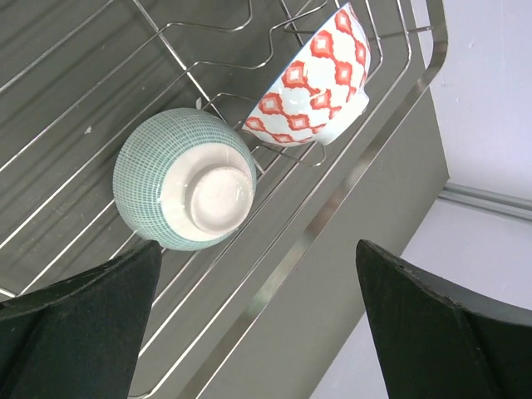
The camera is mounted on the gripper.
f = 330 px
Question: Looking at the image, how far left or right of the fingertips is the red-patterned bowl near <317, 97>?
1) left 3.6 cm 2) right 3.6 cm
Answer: 2

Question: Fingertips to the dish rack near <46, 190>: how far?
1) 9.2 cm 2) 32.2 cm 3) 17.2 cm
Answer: 3

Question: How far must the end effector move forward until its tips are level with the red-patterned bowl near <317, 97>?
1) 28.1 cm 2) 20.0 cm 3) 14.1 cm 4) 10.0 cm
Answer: 4

